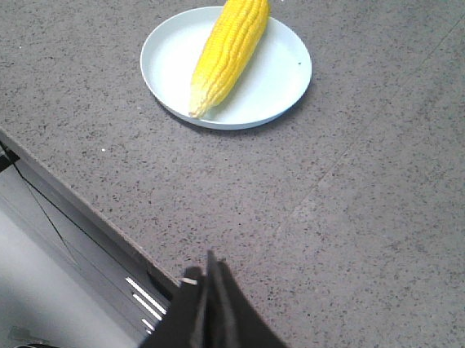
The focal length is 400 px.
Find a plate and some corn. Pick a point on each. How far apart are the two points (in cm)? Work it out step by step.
Plate: pixel (275, 77), depth ≈ 44.5 cm
Corn: pixel (239, 28), depth ≈ 41.7 cm
Gap across the image ≈ 6.1 cm
Depth gap = 44.5 − 41.7 = 2.8 cm
Total distance = √(gap across the image² + depth gap²) = √(6.1² + 2.8²) = 6.7 cm
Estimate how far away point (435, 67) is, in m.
0.471
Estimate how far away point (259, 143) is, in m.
0.401
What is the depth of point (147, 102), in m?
0.425
